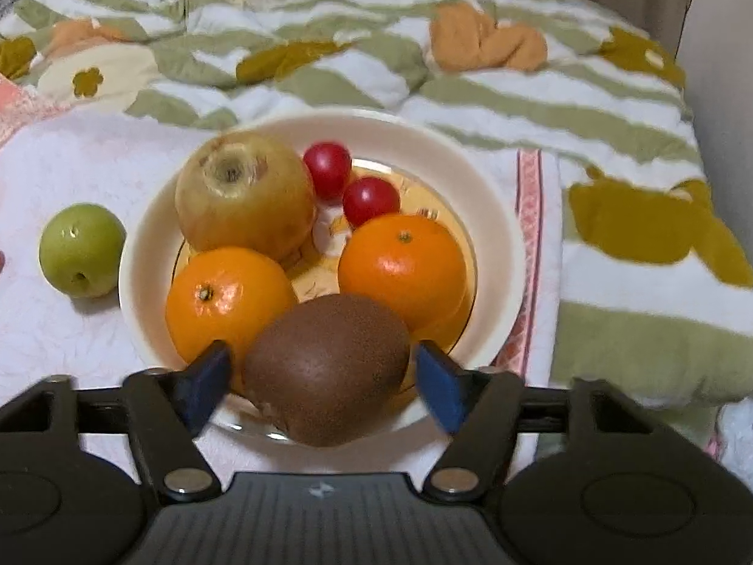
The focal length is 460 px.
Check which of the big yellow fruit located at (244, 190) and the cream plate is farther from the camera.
The cream plate
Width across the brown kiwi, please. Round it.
About 0.04m
